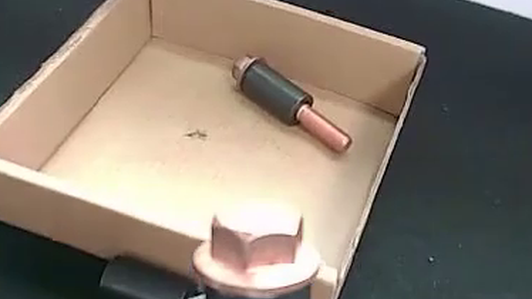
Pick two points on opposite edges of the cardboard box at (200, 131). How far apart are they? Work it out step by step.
Actual span ≈ 17.0 cm
Edges: (30, 78), (376, 187)
Span in pixels = sqrt((376 - 30)^2 + (187 - 78)^2) = 363 px
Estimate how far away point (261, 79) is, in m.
0.339
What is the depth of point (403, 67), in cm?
33.5
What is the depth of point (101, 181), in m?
0.309
